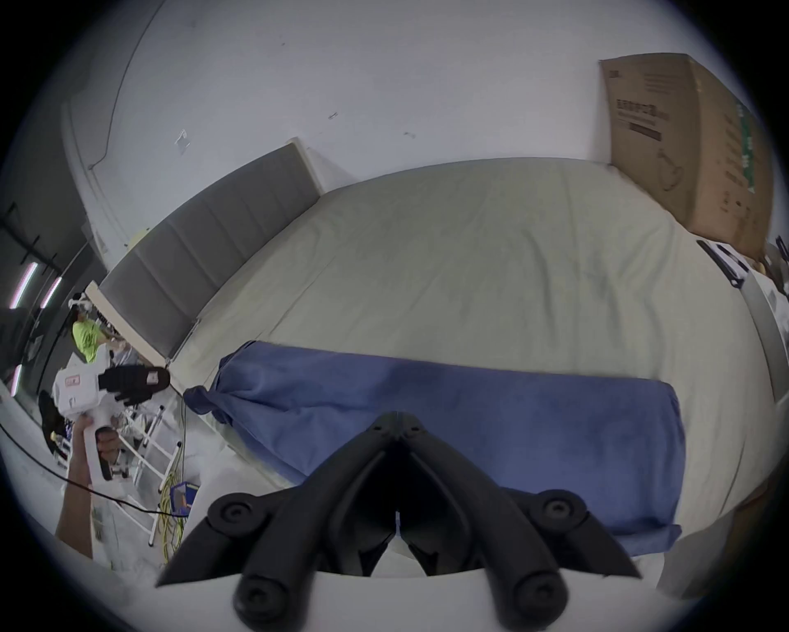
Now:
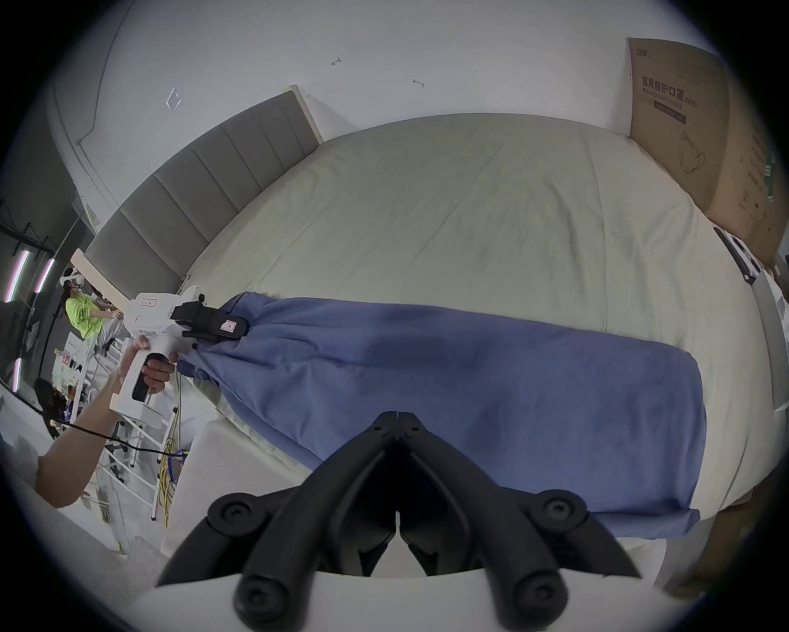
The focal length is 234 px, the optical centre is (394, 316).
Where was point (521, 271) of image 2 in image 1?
[498, 322]
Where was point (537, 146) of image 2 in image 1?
[519, 193]
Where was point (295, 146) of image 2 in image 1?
[298, 198]
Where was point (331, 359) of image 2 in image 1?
[335, 404]
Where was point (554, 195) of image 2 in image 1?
[532, 243]
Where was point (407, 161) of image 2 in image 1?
[400, 217]
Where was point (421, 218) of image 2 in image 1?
[412, 276]
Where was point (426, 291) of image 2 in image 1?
[415, 344]
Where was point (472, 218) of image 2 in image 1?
[456, 274]
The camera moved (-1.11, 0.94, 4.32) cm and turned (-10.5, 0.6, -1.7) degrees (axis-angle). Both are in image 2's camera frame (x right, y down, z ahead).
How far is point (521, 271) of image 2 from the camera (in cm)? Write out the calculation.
In image 1: (498, 322)
Lens distortion: too large to triangulate
Depth by eye ≈ 22.8 cm
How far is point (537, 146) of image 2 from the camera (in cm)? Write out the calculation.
In image 1: (519, 193)
Lens distortion: too large to triangulate
Depth by eye ≈ 39.4 cm
